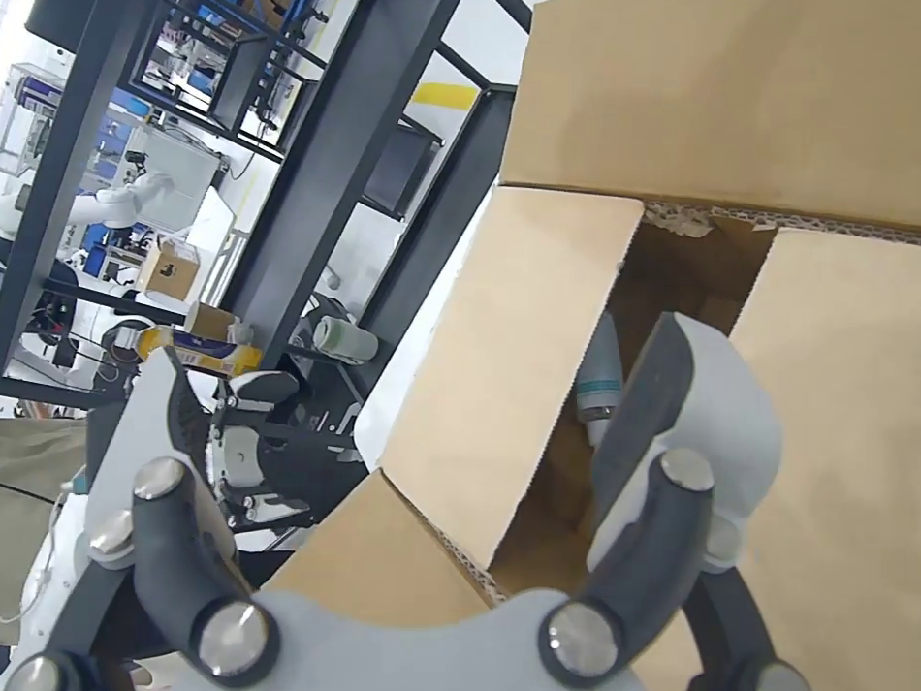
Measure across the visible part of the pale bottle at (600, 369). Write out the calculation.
True span ≈ 10.2 cm
Edge pixels: (589, 441), (610, 315)
Span in the image = √((610 − 589)² + (441 − 315)²) = 128 px
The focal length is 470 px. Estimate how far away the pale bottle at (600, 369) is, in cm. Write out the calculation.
Depth = focal length × true span / span in the image = 470 × 10.2 / 128 = 37.5 cm
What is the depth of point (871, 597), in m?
0.144
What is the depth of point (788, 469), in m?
0.174
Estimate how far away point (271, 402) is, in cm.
43.6
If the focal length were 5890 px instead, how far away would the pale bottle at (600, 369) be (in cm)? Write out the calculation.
Depth = focal length × true span / span in the image = 5890 × 10.2 / 128 = 469.4 cm
